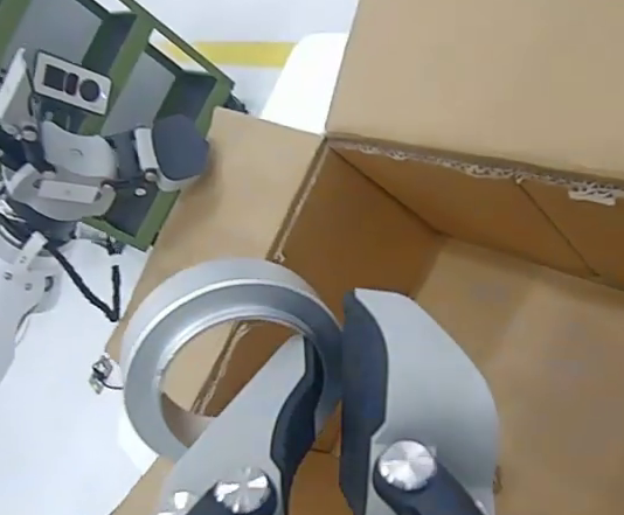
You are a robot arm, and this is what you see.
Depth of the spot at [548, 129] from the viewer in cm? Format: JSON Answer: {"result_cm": 26.2}
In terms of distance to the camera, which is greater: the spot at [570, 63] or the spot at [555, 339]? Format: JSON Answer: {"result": "spot at [555, 339]"}
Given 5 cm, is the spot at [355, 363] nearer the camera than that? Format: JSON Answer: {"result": false}
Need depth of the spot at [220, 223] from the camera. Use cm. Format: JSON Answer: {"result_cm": 42.8}
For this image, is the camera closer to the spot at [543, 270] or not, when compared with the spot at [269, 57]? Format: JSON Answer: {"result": true}
